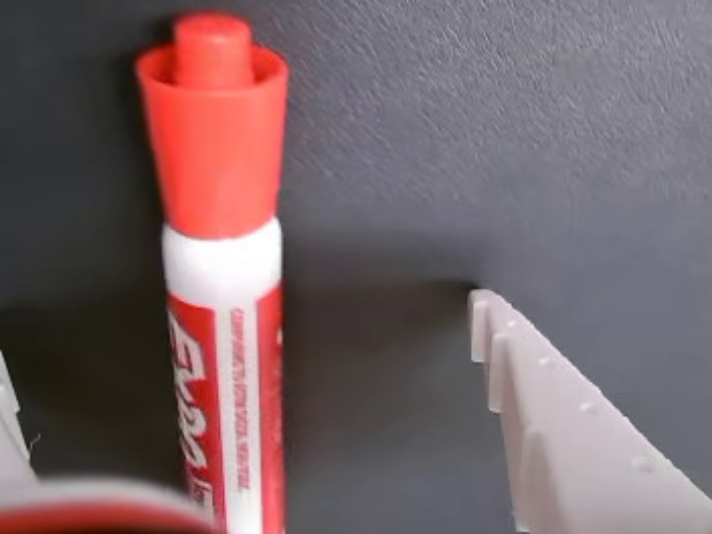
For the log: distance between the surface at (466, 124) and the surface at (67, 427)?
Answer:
about 13.5cm
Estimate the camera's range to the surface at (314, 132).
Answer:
about 9.9cm
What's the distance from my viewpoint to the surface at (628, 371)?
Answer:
about 12.8cm
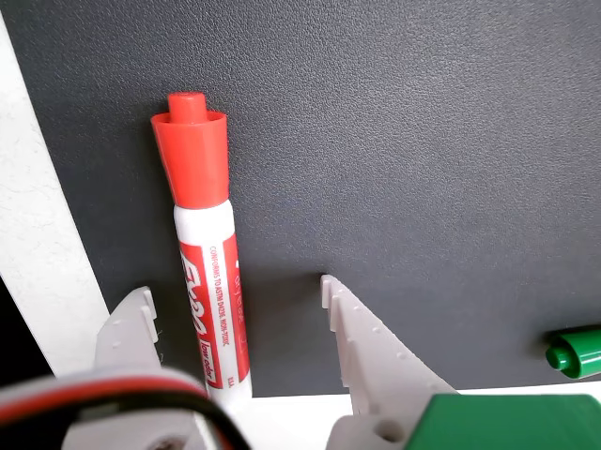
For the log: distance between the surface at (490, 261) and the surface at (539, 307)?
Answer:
about 5.5cm
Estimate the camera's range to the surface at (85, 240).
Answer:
about 10.5cm
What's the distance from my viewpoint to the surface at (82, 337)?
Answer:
about 13.1cm
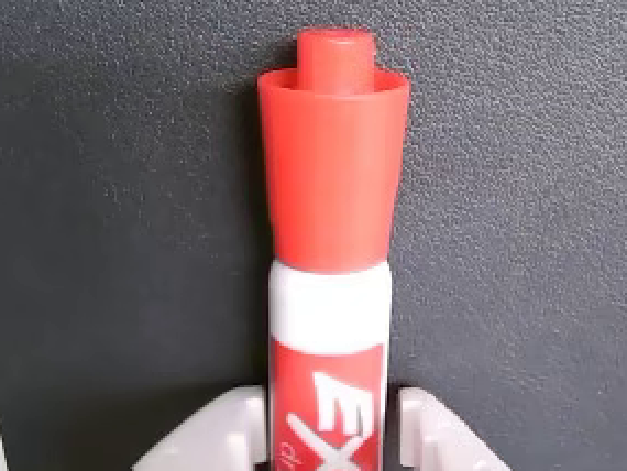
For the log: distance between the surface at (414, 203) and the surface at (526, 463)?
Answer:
about 7.4cm
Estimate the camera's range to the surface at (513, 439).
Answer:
about 12.9cm
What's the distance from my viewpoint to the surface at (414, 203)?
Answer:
about 11.2cm
